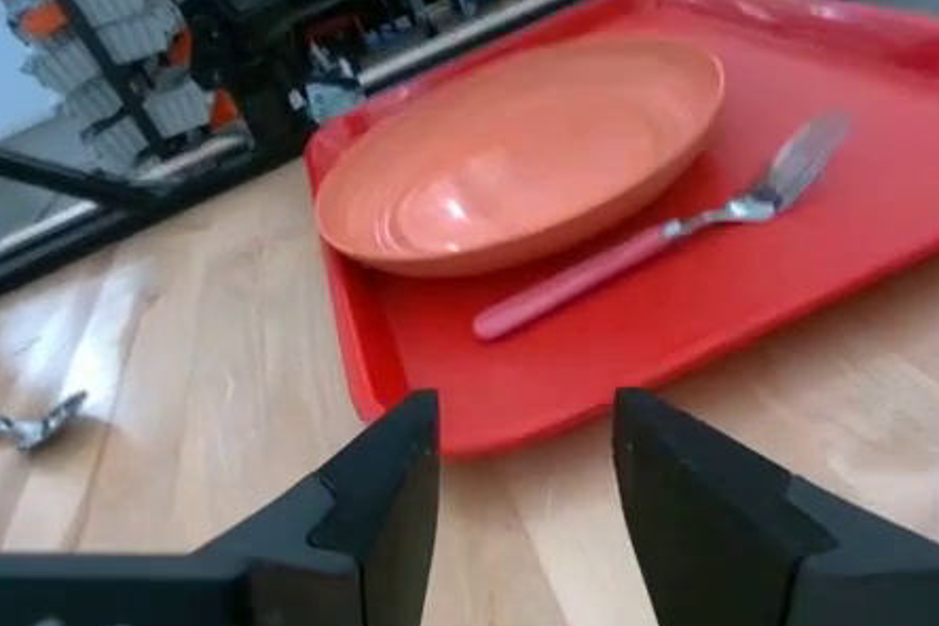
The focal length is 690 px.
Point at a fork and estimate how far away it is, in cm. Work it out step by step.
Location: (758, 206)
Edges: (517, 329), (844, 138)
Apparent size = √((844 - 517)² + (329 - 138)²) = 379 px
Real size ≈ 18.3 cm
Distance from the camera = focal length · real size / apparent size = 690 · 18.3 / 379 = 33.3 cm
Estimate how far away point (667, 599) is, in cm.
8.5
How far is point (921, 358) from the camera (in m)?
0.227
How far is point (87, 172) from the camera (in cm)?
58.3
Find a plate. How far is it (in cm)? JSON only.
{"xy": [523, 157], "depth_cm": 44.2}
